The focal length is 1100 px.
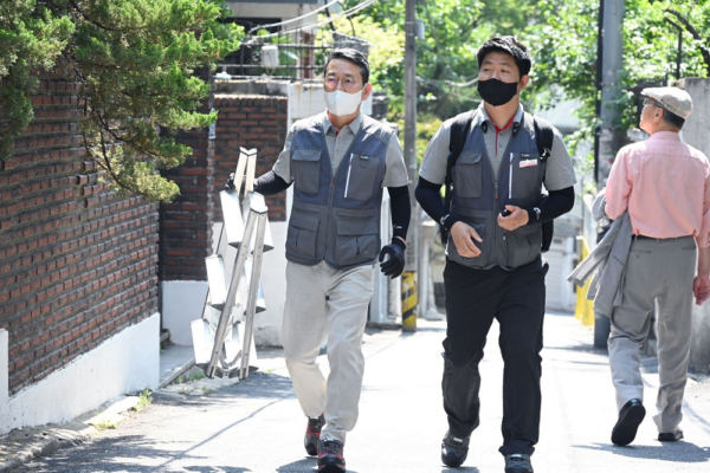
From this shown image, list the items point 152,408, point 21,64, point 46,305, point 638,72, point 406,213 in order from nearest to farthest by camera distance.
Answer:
1. point 21,64
2. point 406,213
3. point 46,305
4. point 152,408
5. point 638,72

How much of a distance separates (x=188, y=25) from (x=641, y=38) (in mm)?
12782

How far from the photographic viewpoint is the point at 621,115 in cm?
1577

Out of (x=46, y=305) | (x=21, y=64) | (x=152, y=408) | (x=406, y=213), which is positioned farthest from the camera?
(x=152, y=408)

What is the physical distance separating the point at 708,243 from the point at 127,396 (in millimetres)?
4322

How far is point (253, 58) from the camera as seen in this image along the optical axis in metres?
17.0

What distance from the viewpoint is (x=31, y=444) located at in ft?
18.9

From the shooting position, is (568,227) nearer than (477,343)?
No

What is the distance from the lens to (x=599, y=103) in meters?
17.1

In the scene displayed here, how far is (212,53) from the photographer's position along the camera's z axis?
6062 mm

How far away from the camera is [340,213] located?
5.29 metres

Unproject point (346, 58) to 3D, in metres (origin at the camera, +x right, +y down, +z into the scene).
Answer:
(-0.04, -0.89, 5.51)

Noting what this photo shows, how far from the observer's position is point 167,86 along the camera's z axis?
18.9 ft

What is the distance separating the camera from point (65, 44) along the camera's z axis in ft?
16.1

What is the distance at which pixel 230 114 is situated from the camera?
14219mm

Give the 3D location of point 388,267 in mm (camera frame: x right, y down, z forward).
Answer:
(159, 148, 5195)

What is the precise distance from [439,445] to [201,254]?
20.1ft

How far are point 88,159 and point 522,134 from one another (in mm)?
3205

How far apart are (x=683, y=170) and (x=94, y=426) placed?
3895mm

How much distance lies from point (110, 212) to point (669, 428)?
413 centimetres

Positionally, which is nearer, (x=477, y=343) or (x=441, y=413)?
(x=477, y=343)

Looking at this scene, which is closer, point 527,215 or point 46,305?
point 527,215

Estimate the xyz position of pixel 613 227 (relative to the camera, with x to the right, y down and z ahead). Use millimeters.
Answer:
(1466, -50, 6230)
